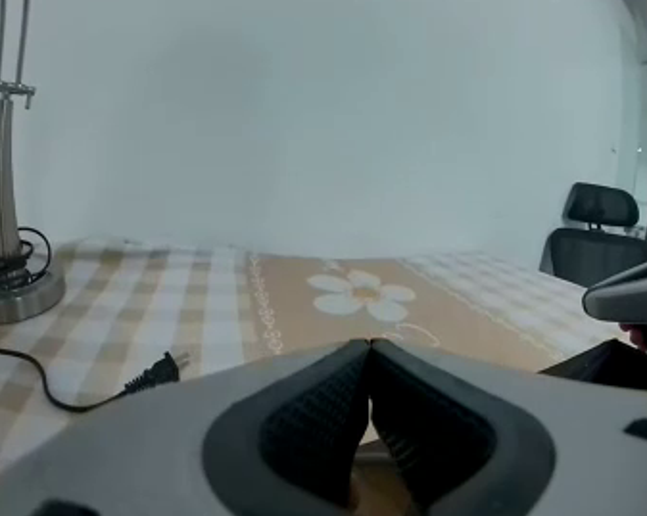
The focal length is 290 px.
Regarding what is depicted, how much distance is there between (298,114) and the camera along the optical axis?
1.649 feet

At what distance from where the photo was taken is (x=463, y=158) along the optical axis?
665 millimetres

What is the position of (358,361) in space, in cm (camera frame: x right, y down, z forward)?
(1.2, 3.7, 10.3)

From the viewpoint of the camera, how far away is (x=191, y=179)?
0.48 metres

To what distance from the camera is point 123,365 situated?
0.25m

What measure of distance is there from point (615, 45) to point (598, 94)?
509mm

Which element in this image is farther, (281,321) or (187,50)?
(187,50)

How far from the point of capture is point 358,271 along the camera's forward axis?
0.56 m

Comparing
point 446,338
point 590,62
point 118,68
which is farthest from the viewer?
point 590,62

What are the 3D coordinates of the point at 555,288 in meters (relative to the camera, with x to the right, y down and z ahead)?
(0.492, 0.087, 0.513)

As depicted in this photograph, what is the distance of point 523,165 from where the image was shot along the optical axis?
2.495 ft

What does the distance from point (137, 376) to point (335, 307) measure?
0.846ft

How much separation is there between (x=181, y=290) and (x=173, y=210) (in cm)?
17.1

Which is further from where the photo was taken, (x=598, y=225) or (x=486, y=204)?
(x=598, y=225)

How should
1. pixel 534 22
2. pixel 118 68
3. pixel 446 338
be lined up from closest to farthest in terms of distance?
pixel 446 338 < pixel 118 68 < pixel 534 22

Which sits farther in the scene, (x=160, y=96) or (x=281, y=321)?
(x=160, y=96)

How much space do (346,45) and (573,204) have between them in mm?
1104

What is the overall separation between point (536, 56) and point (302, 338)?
1092mm

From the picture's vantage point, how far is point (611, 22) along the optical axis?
0.77m

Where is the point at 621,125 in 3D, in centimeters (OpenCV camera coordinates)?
(168.1, -67.9, 101.2)

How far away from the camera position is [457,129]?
0.63 m

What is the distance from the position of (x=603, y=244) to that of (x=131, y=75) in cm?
158.7

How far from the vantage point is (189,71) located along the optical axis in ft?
1.37
